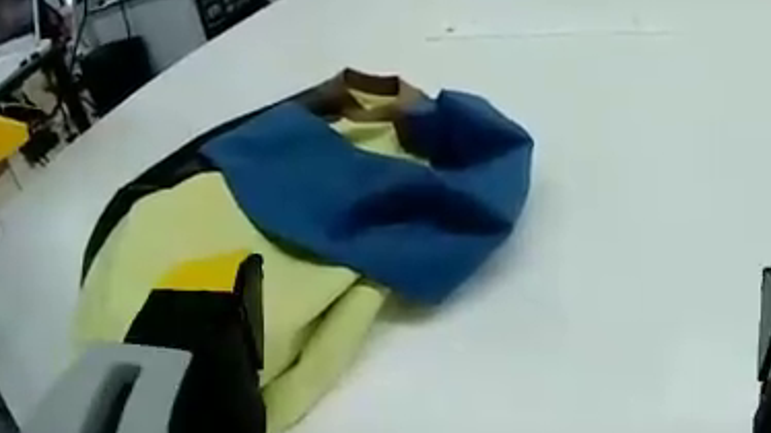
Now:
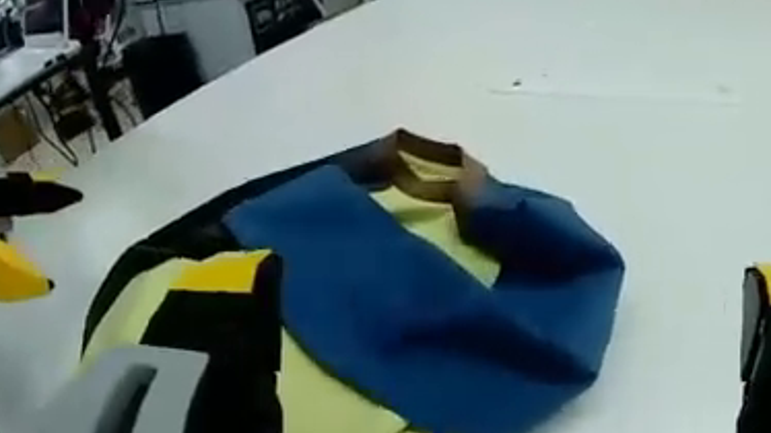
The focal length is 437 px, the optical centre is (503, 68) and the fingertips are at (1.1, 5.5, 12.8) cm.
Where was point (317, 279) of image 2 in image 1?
[282, 189]
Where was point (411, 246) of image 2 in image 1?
[360, 157]
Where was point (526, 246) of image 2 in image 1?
[450, 136]
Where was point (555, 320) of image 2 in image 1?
[477, 189]
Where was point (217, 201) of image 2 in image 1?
[193, 142]
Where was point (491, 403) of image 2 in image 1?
[430, 258]
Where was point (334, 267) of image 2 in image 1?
[296, 179]
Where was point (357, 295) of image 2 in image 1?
[316, 197]
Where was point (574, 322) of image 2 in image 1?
[492, 188]
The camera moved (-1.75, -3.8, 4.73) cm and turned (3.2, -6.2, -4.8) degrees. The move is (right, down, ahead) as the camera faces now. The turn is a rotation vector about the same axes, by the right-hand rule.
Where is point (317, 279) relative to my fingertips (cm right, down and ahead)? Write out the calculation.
Match in image 1: (282, 189)
Lens distortion: too large to triangulate
Depth by eye ~ 21.0 cm
Right of the camera ~ -10.5 cm
Down from the camera ~ 11.9 cm
From the fingertips = (right, down, depth) - fingertips = (-10.5, 11.9, 21.0) - (1.1, 5.5, 12.8) = (-11.6, 6.4, 8.2) cm
Would closing now pinch that exact spot? no
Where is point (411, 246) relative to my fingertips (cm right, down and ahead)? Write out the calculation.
Match in image 1: (360, 157)
Lens distortion: too large to triangulate
Depth by eye ~ 24.4 cm
Right of the camera ~ -5.6 cm
Down from the camera ~ 10.8 cm
From the fingertips = (right, down, depth) - fingertips = (-5.6, 10.8, 24.4) - (1.1, 5.5, 12.8) = (-6.7, 5.3, 11.6) cm
Would closing now pinch that exact spot? no
